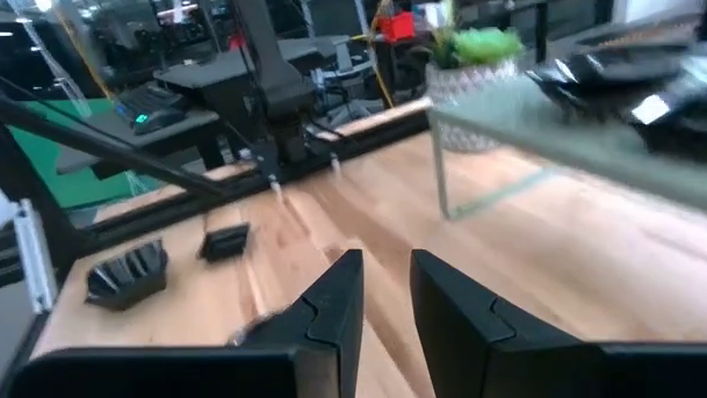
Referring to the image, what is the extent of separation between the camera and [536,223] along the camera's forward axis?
0.400 m

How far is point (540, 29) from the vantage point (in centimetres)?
318.6

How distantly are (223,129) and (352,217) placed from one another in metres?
0.619

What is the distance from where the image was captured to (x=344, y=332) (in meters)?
0.064

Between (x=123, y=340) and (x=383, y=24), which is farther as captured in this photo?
(x=383, y=24)

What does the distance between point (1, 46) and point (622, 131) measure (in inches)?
138.89

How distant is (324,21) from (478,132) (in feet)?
10.495

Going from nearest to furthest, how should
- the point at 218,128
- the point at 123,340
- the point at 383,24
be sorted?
the point at 123,340 < the point at 218,128 < the point at 383,24

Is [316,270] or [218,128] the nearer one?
[316,270]

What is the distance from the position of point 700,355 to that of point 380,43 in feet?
9.219

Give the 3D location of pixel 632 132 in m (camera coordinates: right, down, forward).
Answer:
(0.179, -0.043, 0.239)

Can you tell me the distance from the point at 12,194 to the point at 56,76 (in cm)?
287.0

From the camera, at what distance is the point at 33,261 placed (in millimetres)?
475

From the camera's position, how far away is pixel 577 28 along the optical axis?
4.209 m

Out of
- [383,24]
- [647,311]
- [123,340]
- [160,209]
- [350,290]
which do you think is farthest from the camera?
[383,24]

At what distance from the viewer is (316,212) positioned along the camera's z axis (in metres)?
0.523

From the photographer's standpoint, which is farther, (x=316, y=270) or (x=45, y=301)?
(x=45, y=301)

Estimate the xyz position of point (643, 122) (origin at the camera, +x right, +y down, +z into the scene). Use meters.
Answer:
(0.166, -0.044, 0.212)

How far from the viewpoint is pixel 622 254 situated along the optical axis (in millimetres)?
335

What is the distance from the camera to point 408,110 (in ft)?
2.711

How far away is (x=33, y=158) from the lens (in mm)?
511

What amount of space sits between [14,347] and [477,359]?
53.6 cm

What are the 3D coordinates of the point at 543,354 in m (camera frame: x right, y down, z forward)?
(0.022, 0.018, 0.044)
